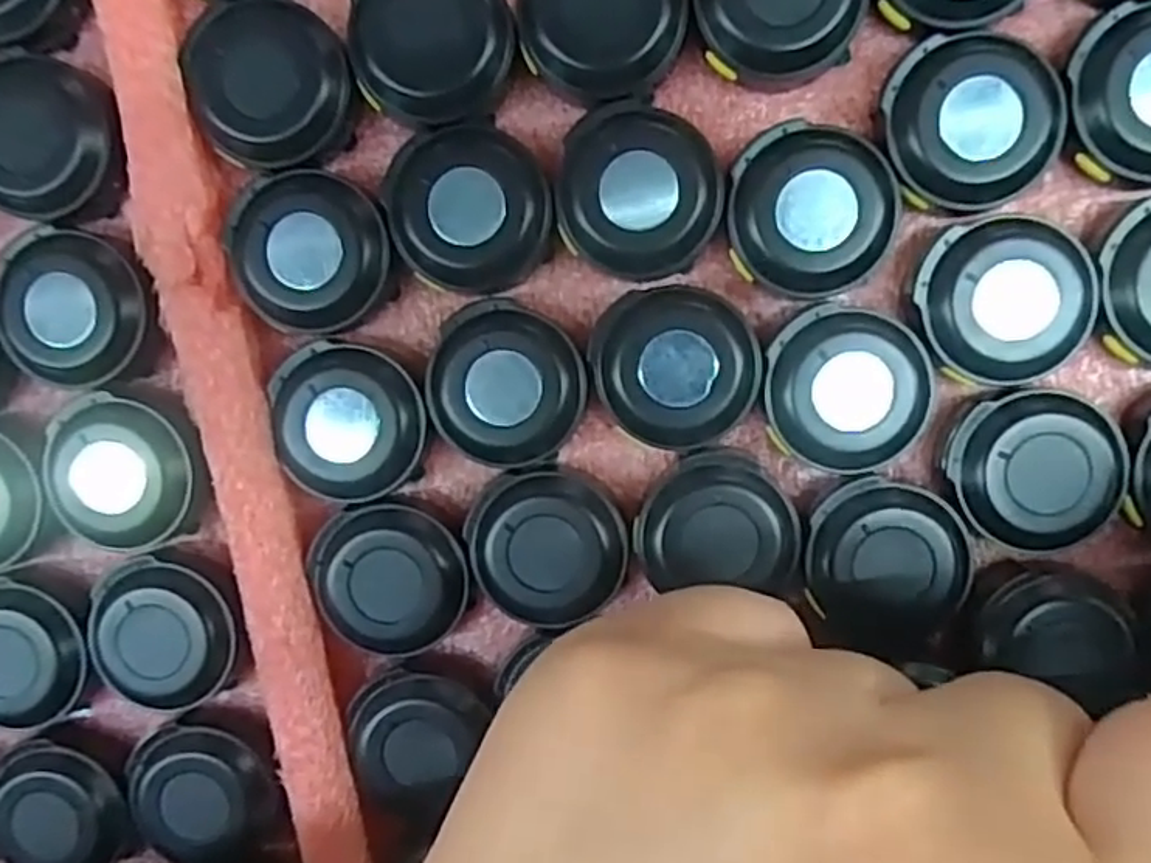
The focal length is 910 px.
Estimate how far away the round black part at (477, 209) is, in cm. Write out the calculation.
Edge pixels: (381, 204), (552, 204)
True size ~ 3.1 cm
Size in the image = 552 - 381 = 171 px
Distance = focal length * true size / size in the image = 910 * 3.1 / 171 = 16.5 cm
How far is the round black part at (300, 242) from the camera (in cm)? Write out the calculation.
Edge pixels: (227, 251), (392, 251)
True size ~ 3.1 cm
Size in the image = 392 - 227 = 165 px
Distance = focal length * true size / size in the image = 910 * 3.1 / 165 = 17.1 cm
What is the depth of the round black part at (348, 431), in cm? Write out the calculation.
Edge pixels: (346, 341), (346, 504)
True size ~ 3.1 cm
Size in the image = 504 - 341 = 163 px
Distance = focal length * true size / size in the image = 910 * 3.1 / 163 = 17.3 cm
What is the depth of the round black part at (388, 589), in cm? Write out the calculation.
Edge pixels: (309, 577), (470, 578)
True size ~ 3.1 cm
Size in the image = sqrt((470 - 309)**2 + (578 - 577)**2) = 161 px
Distance = focal length * true size / size in the image = 910 * 3.1 / 161 = 17.5 cm
